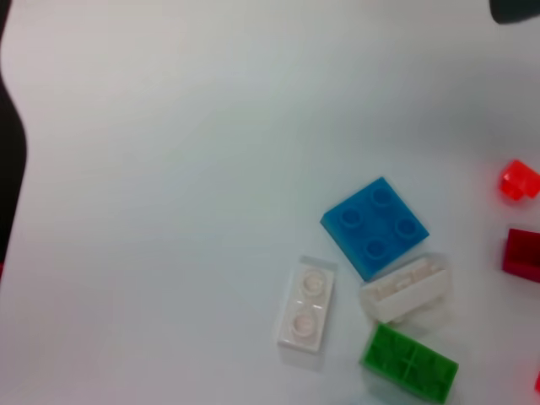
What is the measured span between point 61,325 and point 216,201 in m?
0.077

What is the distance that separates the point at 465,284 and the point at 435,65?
0.345 ft

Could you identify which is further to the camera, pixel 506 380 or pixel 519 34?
pixel 519 34

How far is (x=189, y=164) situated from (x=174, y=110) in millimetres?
28

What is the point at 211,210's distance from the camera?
0.709ft

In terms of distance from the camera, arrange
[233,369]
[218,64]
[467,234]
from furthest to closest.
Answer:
[218,64]
[467,234]
[233,369]

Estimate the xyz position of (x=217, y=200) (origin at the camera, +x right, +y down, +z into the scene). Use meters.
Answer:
(-0.025, -0.002, 0.218)

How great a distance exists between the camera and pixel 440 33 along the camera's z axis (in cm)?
25.1

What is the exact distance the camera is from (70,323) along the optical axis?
0.650 feet

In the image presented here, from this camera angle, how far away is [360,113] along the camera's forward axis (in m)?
0.235

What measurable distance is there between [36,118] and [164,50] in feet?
0.215

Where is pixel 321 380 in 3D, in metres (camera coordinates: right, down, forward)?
(0.017, 0.066, 0.194)

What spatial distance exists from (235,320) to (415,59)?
148 millimetres

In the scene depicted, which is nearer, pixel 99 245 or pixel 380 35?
pixel 99 245

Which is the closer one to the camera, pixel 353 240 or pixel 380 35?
pixel 353 240

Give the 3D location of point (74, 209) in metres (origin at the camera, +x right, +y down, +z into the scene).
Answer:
(-0.083, 0.002, 0.214)

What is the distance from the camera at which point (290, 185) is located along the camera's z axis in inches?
8.72

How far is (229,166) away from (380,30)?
0.335 feet

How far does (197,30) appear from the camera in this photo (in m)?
0.247

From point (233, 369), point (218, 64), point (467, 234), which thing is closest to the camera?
point (233, 369)

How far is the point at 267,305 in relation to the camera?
0.666 ft

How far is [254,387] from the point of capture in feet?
0.632

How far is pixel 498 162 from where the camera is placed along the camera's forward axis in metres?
0.229
